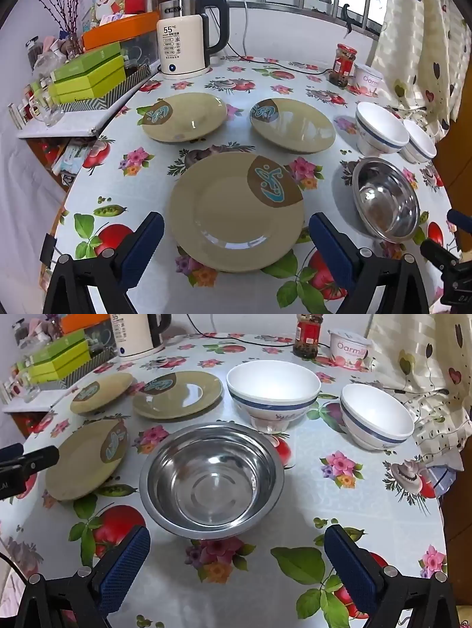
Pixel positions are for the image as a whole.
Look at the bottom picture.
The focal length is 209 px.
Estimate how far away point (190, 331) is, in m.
0.653
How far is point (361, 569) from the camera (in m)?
0.063
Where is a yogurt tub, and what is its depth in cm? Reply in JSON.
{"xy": [350, 348], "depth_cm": 38.7}
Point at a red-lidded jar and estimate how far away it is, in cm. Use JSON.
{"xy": [308, 333], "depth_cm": 40.3}
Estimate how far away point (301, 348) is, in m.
0.442
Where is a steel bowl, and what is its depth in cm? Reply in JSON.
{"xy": [212, 480], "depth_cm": 22.0}
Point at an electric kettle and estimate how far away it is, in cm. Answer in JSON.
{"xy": [139, 324], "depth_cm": 42.5}
